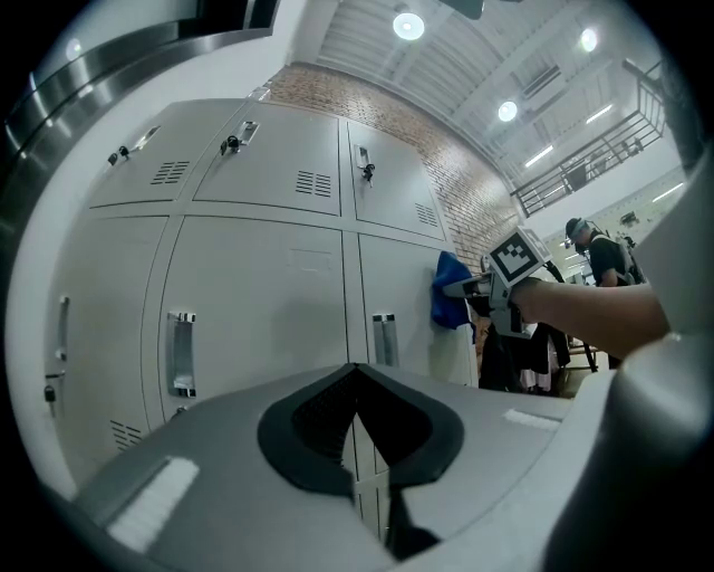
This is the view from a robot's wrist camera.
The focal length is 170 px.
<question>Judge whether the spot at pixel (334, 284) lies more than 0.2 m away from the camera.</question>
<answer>yep</answer>
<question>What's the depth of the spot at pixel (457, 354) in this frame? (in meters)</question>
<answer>I'd say 0.315 m.</answer>
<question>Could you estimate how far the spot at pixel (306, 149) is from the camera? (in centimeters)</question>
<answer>Roughly 31.1 cm.</answer>
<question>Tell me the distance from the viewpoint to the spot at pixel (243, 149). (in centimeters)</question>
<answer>That's 24.9 cm.</answer>
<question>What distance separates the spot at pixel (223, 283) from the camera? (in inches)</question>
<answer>Looks like 7.4 in.</answer>
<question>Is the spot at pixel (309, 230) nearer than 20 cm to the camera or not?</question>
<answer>nope</answer>
